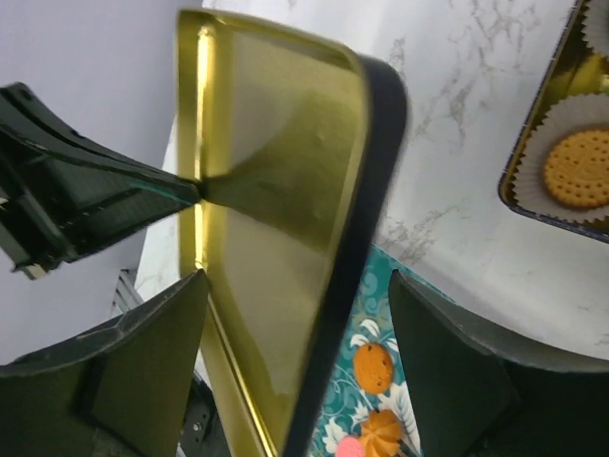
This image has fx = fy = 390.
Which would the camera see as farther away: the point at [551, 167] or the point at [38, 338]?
The point at [38, 338].
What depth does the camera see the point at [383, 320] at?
35.2 centimeters.
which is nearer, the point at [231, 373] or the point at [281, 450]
The point at [281, 450].
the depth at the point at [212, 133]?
23.1 centimeters.
